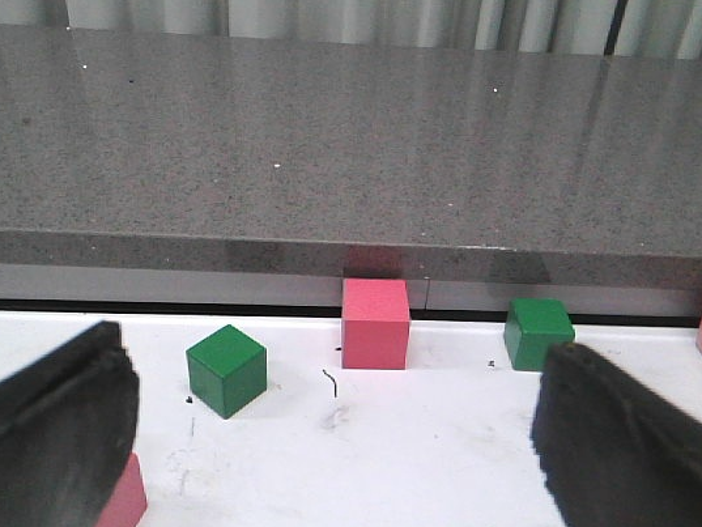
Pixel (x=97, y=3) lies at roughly 107.5 cm from the camera.
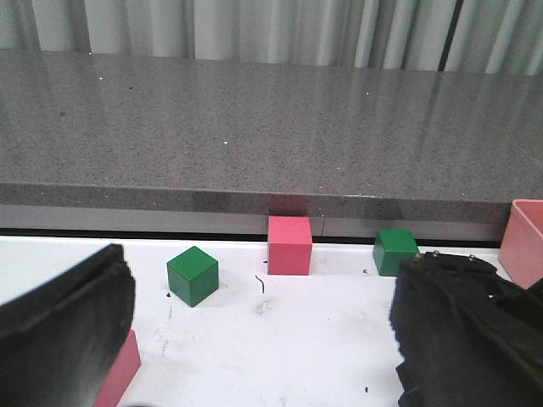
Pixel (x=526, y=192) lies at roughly 63.3 cm from the camera.
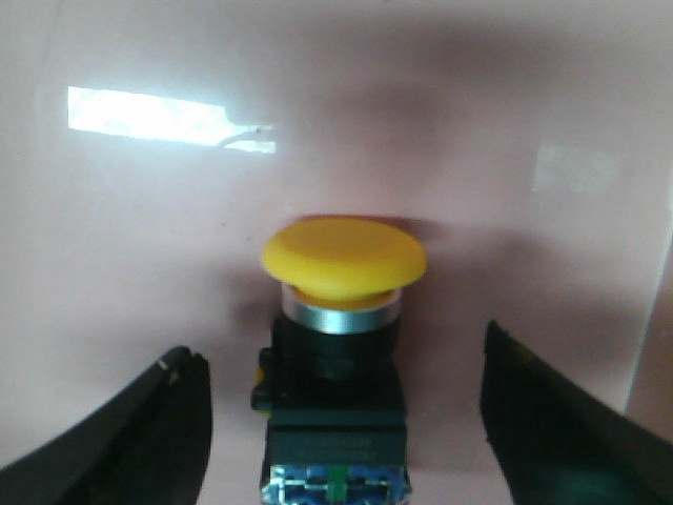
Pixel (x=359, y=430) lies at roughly 12.0 cm from the camera.
